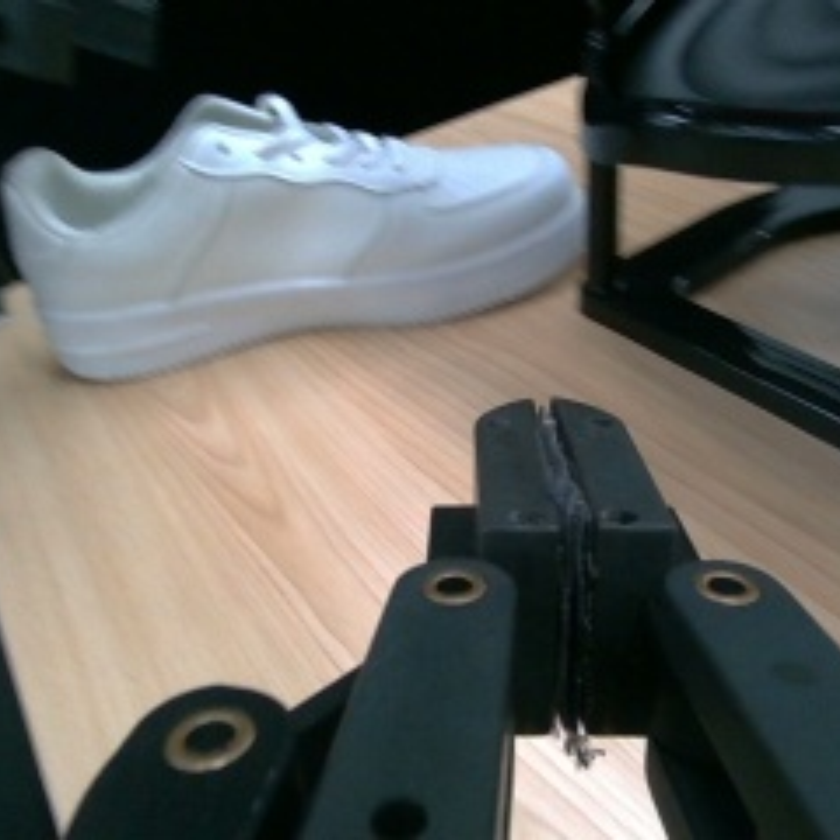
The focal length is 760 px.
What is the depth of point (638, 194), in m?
0.464
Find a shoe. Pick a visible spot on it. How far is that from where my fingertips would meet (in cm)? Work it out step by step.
Where the fingertips would meet: at (538, 463), depth ≈ 11.2 cm
Shoe: at (285, 225), depth ≈ 34.3 cm
Ahead = object depth - fingertip depth = 34.3 - 11.2 = 23.1 cm
Right of the fingertips ≈ -9.6 cm
Down from the fingertips ≈ -9.4 cm
Distance = √(ahead² + right² + down²) = √(23.1² + (-9.6)² + (-9.4)²) = 26.7 cm
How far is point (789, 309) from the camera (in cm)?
35.6
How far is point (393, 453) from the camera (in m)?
0.311
